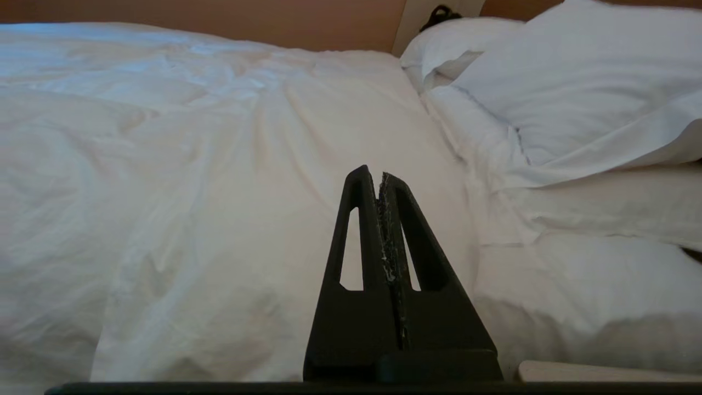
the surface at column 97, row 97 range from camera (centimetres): 74.0
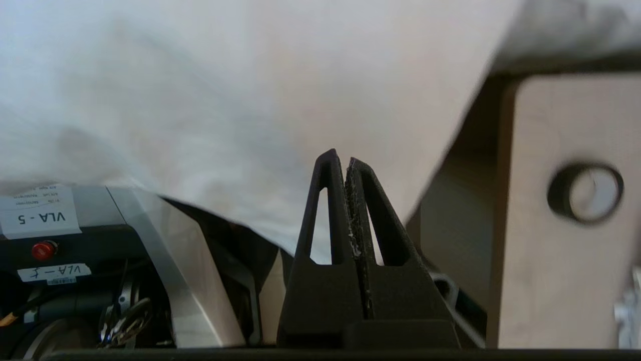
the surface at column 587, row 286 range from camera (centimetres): 32.6
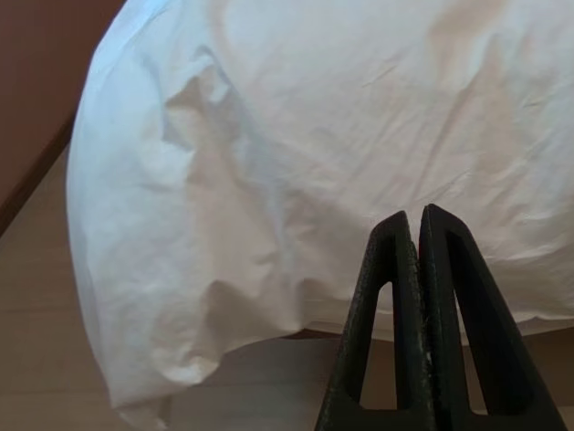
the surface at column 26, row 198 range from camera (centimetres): 157.9
